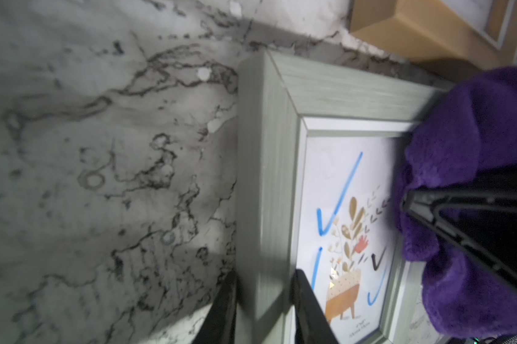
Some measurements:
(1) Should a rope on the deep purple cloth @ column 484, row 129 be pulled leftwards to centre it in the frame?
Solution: yes
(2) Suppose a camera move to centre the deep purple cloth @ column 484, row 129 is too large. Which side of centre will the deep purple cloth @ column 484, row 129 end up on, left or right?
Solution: left
